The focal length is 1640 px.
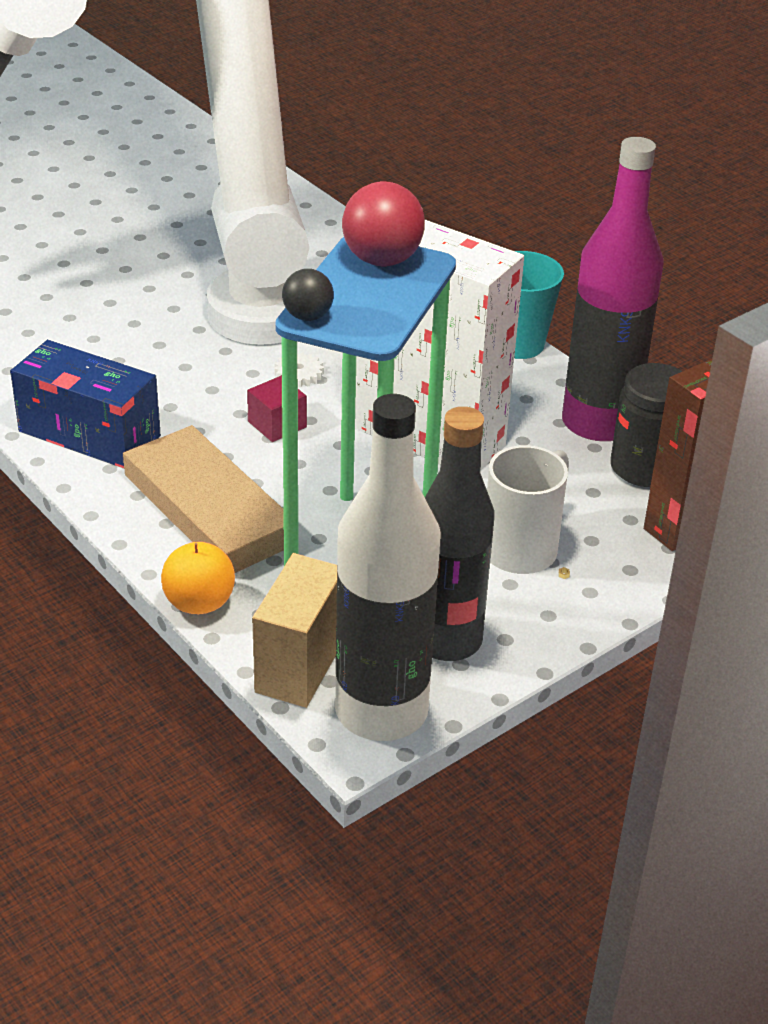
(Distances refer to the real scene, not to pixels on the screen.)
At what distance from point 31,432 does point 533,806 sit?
3.527 ft

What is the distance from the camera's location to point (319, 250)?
1870mm

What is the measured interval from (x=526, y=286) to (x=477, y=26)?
2.923 m

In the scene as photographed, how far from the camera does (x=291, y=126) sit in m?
3.957

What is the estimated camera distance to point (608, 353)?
1.543 meters

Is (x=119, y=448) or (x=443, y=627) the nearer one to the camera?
(x=443, y=627)

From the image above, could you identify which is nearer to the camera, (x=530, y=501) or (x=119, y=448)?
(x=530, y=501)

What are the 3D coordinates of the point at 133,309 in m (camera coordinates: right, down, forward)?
(-0.270, -0.218, 1.765)

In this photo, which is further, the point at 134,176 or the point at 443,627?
the point at 134,176

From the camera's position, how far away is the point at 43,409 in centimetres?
155.6

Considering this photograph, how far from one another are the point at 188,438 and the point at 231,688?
0.304 metres

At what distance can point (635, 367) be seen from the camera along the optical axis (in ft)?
5.006

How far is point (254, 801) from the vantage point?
2.347 m

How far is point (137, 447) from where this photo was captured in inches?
60.41

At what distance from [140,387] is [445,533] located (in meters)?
0.394

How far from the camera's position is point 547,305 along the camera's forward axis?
1.671m

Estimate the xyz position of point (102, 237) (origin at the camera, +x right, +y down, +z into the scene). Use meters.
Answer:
(-0.323, -0.315, 1.878)
